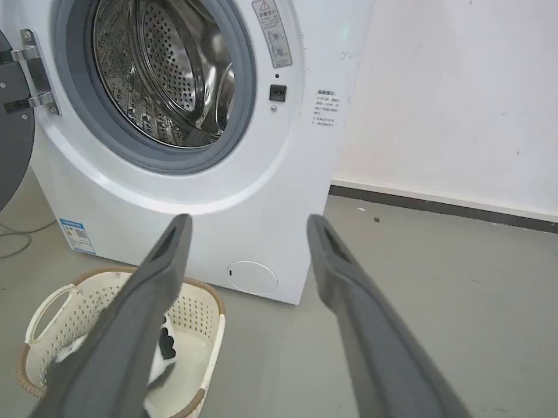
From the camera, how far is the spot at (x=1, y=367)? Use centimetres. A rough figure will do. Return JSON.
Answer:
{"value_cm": 48}
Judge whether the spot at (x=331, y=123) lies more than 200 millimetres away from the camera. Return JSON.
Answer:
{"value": true}
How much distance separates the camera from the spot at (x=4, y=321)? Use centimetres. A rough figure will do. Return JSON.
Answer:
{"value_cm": 55}
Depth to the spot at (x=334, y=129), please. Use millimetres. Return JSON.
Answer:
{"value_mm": 401}
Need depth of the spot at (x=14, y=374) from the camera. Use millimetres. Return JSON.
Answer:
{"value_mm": 476}
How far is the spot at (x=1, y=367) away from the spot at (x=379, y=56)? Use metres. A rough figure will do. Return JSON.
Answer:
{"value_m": 1.15}
